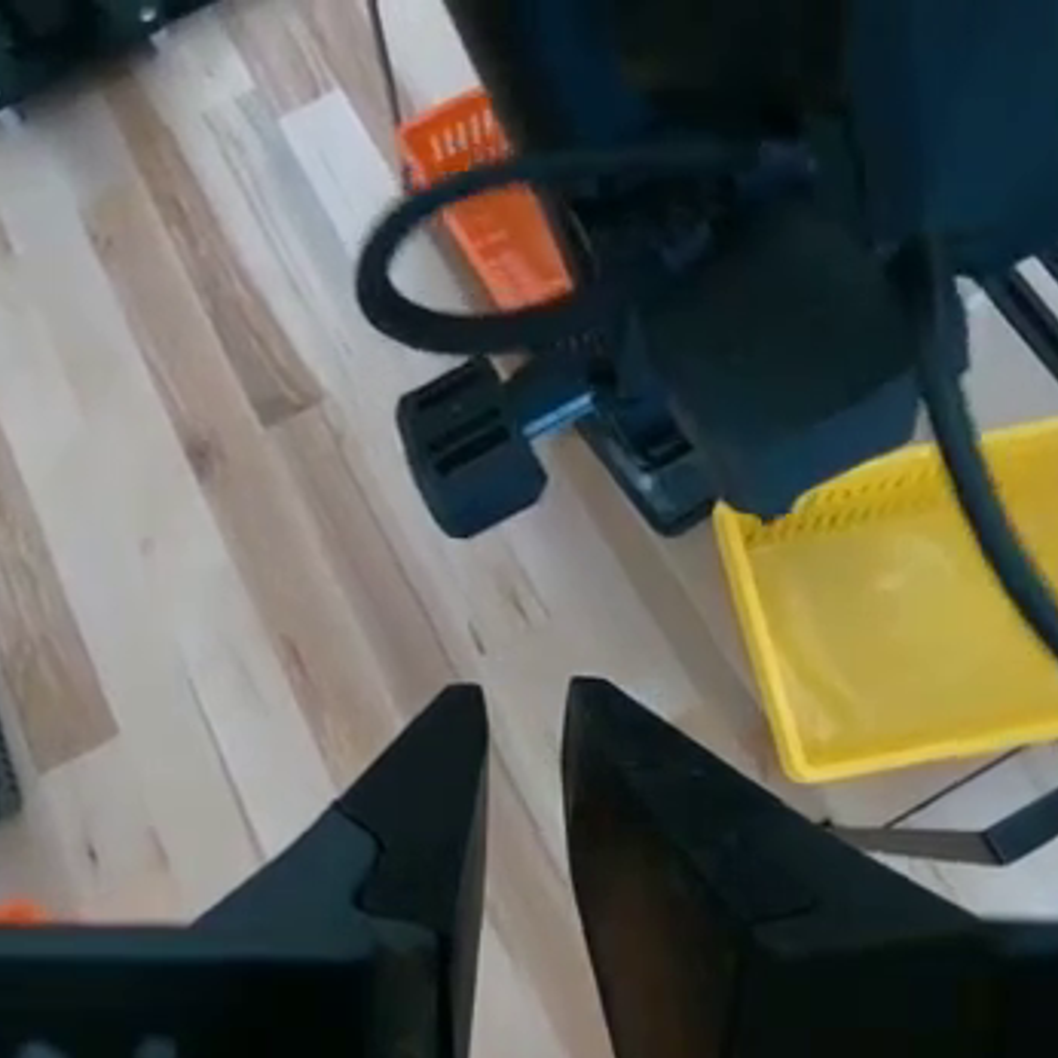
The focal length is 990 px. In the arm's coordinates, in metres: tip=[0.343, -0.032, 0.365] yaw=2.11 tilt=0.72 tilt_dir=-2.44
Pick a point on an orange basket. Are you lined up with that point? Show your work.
Orange basket: pixel (451, 139)
Spot straight below the gripper: (573, 869)
Gap right in the picture ≈ -0.042 m
Gap up in the picture ≈ 0.342 m
Picture right, in the arm's axes = (cos(yaw), sin(yaw)) = (cos(2.11), sin(2.11)) = (-0.513, 0.858)
Picture up, in the arm's axes = (-sin(yaw), cos(yaw)) = (-0.858, -0.513)
Move = gap right × picture right + gap up × picture up = -0.042 × (-0.513, 0.858) + 0.342 × (-0.858, -0.513) = (-0.272, -0.211) m
Goal = tip + move = (0.343, -0.032) + (-0.272, -0.211) = (0.071, -0.243) m
Distance to move = √((-0.272)² + (-0.211)²) = 0.344 m
Lined up (within 0.02 m)? 0.344 ≥ 0.02, so no
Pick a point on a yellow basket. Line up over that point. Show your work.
Yellow basket: pixel (912, 677)
Spot straight below the gripper: (573, 869)
Gap right in the picture ≈ 0.144 m
Gap up in the picture ≈ 0.071 m
Picture right, in the arm's axes = (cos(yaw), sin(yaw)) = (cos(2.11), sin(2.11)) = (-0.513, 0.858)
Picture up, in the arm's axes = (-sin(yaw), cos(yaw)) = (-0.858, -0.513)
Move = gap right × picture right + gap up × picture up = 0.144 × (-0.513, 0.858) + 0.071 × (-0.858, -0.513) = (-0.135, 0.087) m
Goal = tip + move = (0.343, -0.032) + (-0.135, 0.087) = (0.208, 0.055) m
Distance to move = √((-0.135)² + 0.087²) = 0.161 m
Already lined up (within 0.02 m)? 0.161 ≥ 0.02, so no
